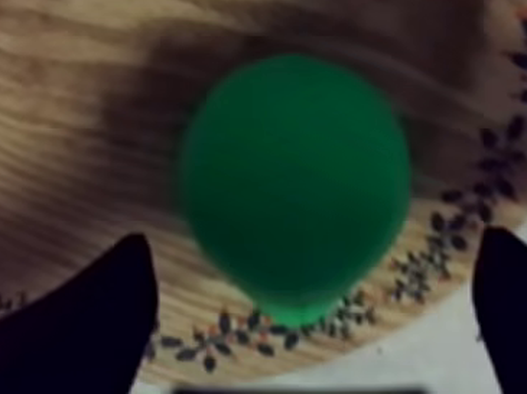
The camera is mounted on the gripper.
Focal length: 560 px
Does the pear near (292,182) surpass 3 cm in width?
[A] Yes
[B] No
A
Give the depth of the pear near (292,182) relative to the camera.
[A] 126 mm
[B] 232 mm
A
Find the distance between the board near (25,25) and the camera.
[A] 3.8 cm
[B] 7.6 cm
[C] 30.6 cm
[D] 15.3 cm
D
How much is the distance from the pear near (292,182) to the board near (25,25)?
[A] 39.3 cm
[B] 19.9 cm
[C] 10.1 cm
C
